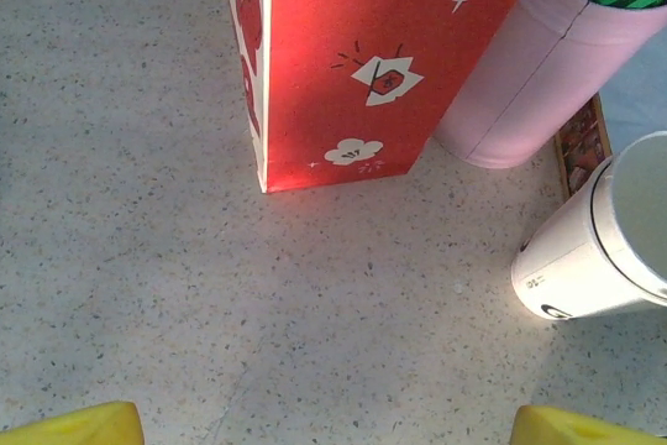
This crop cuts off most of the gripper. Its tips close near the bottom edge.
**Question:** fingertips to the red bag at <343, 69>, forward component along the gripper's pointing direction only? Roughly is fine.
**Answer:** Around 0.17 m

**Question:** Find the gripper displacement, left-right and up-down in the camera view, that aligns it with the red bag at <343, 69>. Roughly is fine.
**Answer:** Right by 0.01 m, then up by 0.05 m

